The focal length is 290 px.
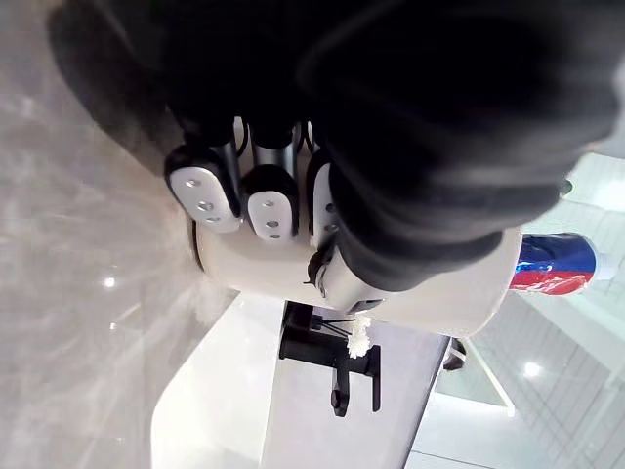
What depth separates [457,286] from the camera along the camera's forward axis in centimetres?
14.3

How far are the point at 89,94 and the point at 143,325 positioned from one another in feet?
0.309

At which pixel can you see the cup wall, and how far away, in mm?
(254, 274), 163 mm

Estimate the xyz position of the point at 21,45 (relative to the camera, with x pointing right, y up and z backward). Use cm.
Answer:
(-7.5, 5.0, -7.1)

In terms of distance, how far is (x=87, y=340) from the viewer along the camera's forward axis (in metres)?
0.101

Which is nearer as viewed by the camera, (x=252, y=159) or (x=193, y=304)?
(x=252, y=159)

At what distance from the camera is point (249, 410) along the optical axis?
1.455ft

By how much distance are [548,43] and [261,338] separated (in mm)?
412

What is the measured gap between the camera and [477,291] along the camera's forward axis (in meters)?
0.144

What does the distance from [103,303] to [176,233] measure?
0.149 feet

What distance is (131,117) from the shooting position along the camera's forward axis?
10.3cm

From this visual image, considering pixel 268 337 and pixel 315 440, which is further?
pixel 315 440

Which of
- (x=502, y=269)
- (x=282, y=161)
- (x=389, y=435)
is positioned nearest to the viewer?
(x=282, y=161)

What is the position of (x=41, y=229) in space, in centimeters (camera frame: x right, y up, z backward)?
(-7.9, 0.5, -8.1)

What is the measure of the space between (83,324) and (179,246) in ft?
0.181

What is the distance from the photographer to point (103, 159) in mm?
97

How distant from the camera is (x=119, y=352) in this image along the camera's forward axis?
0.122 meters

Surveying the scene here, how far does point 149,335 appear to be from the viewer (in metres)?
0.140
